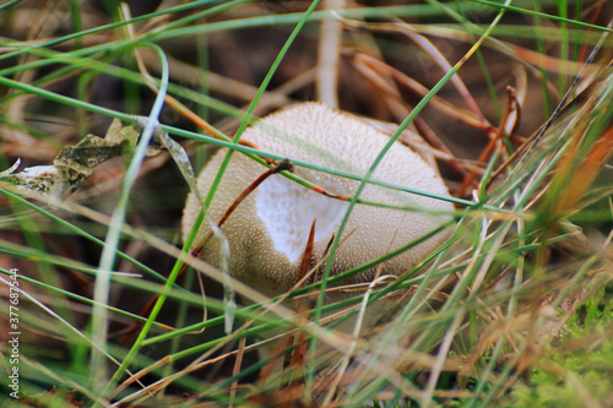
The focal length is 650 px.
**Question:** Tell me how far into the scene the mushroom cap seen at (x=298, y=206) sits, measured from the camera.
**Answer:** 12 cm

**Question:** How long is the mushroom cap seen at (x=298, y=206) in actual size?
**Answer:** 5 cm

